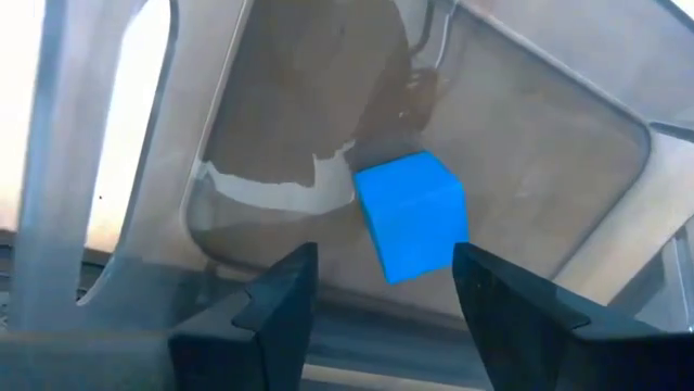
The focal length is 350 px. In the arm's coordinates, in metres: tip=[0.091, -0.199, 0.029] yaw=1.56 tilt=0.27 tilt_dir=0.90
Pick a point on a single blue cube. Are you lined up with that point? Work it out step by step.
Single blue cube: at (412, 215)
Spot straight below the gripper: (377, 250)
Error right in the picture: about 0.012 m
Error up in the picture: about 0.011 m
Picture right, in the arm's axes = (cos(yaw), sin(yaw)) = (cos(1.56), sin(1.56)) = (0.011, 1.000)
Picture up, in the arm's axes = (-sin(yaw), cos(yaw)) = (-1.000, 0.011)
Move = error right * picture right + error up * picture up = 0.012 * (0.011, 1.000) + 0.011 * (-1.000, 0.011) = (-0.011, 0.012) m
New position = tip + move = (0.091, -0.199) + (-0.011, 0.012) = (0.080, -0.187) m
Distance to move = sqrt((-0.011)^2 + 0.012^2) = 0.016 m
Lined up (within 0.02 m)? 0.016 < 0.02, so yes
